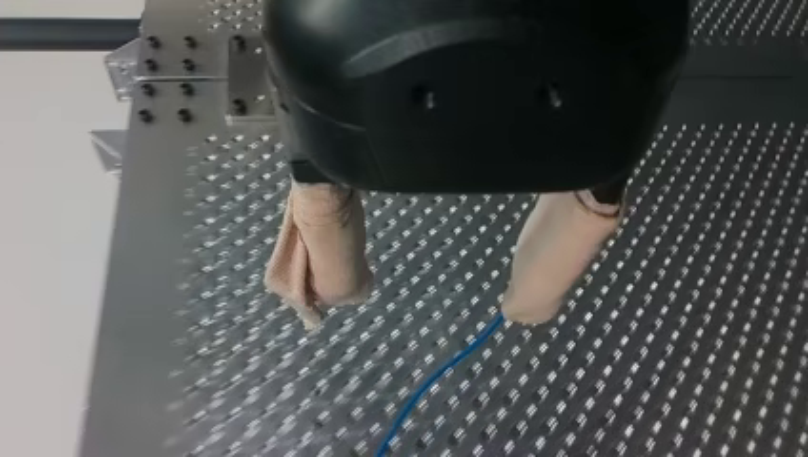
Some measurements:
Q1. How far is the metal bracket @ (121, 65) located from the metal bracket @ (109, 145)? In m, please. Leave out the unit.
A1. 0.097

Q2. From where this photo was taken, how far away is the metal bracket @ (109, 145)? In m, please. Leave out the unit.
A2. 0.460

